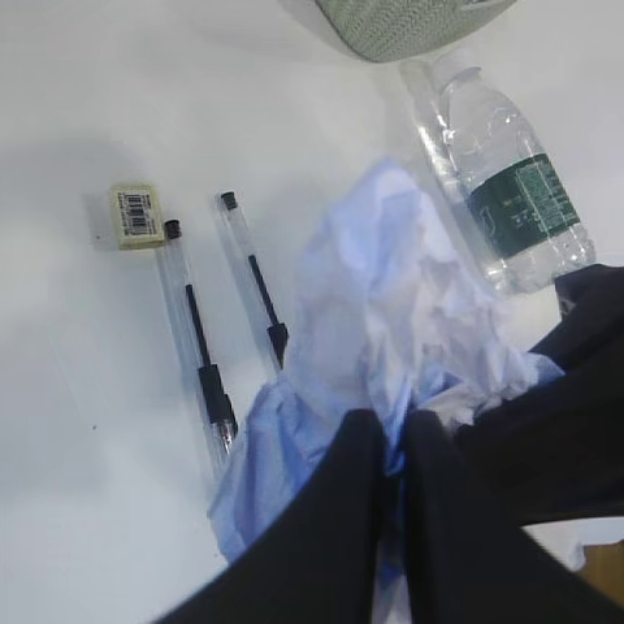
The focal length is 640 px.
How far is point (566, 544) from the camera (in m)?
0.423
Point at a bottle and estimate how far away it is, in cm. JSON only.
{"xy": [523, 211], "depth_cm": 43.1}
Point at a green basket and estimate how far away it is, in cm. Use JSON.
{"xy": [384, 31], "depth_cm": 42.1}
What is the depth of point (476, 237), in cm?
45.8
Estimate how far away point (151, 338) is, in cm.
33.2
